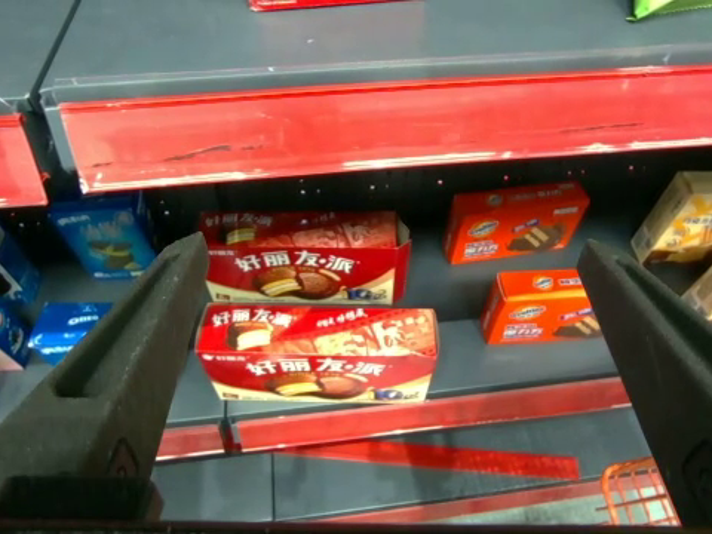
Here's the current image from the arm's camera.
Question: I'd like to know which is nearer the camera: pixel (481, 74) or pixel (76, 384).
Options: pixel (76, 384) | pixel (481, 74)
Answer: pixel (76, 384)

Question: I'd like to know which is nearer the camera: pixel (626, 338) or pixel (384, 160).
Options: pixel (626, 338) | pixel (384, 160)
Answer: pixel (626, 338)

Question: I'd like to know which is nearer the camera: pixel (109, 392) or pixel (157, 40).
Options: pixel (109, 392) | pixel (157, 40)
Answer: pixel (109, 392)

Question: Q: distance between pixel (341, 92) and pixel (109, 392)?
Options: 7.7 inches | 12.8 inches | 2.8 inches | 4.6 inches
Answer: 7.7 inches

